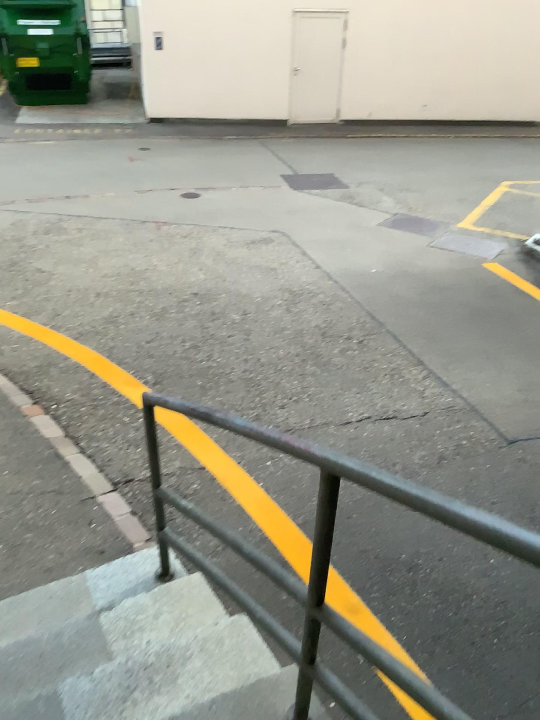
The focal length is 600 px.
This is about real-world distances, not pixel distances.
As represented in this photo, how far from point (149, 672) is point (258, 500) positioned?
0.66 meters

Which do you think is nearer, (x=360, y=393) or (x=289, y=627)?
(x=289, y=627)

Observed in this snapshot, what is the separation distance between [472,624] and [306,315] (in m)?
2.87

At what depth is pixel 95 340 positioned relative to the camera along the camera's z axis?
4.55 meters

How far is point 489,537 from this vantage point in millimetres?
850

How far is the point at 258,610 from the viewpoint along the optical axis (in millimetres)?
1756

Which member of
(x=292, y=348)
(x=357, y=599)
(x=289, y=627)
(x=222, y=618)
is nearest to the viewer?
(x=222, y=618)

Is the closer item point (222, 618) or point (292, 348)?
point (222, 618)

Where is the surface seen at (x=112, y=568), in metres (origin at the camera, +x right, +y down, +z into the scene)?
(-0.68, 0.94, 2.61)

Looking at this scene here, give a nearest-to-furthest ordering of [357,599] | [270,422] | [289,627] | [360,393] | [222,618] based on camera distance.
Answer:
[222,618]
[289,627]
[357,599]
[270,422]
[360,393]

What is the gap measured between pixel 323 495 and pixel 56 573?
185 centimetres

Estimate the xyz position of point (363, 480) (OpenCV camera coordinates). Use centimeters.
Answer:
(16, 22, 104)

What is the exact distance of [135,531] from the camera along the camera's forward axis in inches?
113

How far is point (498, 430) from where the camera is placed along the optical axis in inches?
143

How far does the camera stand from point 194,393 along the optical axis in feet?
13.2

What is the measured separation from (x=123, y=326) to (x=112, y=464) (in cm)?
159

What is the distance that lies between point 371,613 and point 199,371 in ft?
7.04

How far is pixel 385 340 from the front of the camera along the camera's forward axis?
4.62m

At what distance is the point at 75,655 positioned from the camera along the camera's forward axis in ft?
6.91

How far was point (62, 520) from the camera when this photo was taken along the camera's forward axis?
294cm

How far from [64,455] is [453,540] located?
6.96 feet

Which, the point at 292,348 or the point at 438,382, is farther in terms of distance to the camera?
the point at 292,348

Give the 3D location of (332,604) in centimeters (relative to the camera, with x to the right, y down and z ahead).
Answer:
(27, 108, 256)
